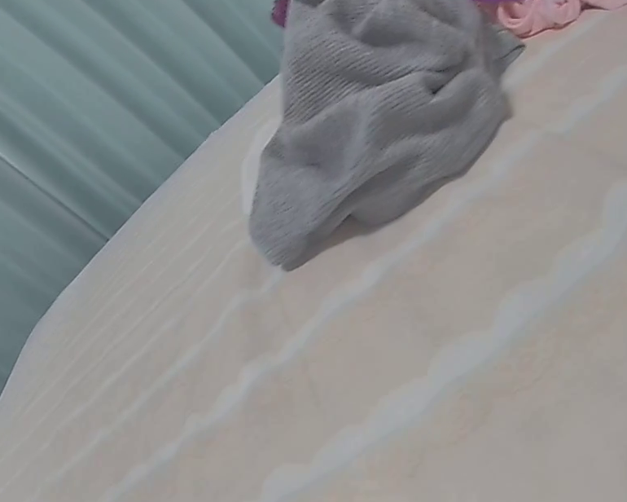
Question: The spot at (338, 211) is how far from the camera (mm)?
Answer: Around 233 millimetres.

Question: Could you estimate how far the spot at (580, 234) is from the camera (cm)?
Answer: Around 15.1 centimetres.

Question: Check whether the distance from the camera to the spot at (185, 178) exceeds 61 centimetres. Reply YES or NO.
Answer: YES.

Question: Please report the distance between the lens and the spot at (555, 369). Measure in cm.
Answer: Around 11.9 centimetres.

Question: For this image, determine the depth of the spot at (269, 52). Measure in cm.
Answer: Around 139.7 centimetres.

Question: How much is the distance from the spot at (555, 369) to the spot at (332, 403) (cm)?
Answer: Around 8.6 centimetres.

